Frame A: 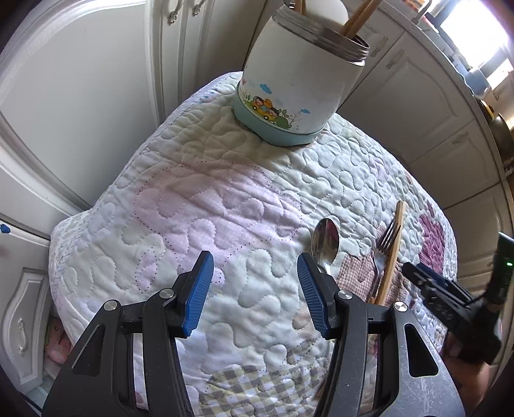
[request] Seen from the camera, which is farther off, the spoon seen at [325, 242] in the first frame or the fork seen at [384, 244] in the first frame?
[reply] the fork
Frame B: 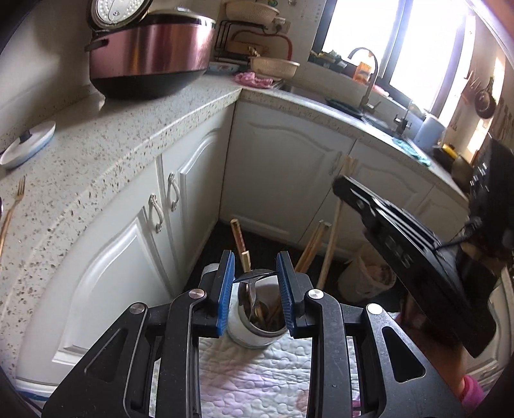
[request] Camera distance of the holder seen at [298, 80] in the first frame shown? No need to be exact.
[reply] 123 millimetres
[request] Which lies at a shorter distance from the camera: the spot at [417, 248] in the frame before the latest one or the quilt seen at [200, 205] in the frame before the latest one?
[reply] the quilt seen at [200, 205] in the frame before the latest one
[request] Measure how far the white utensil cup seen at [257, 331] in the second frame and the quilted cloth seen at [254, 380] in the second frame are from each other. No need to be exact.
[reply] 139 millimetres
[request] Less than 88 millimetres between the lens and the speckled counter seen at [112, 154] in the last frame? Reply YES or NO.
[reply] NO
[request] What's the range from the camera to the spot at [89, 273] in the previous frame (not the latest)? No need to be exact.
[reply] 105 millimetres
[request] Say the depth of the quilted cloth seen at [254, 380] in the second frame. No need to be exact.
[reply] 254 millimetres
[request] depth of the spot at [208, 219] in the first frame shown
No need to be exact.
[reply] 149 millimetres
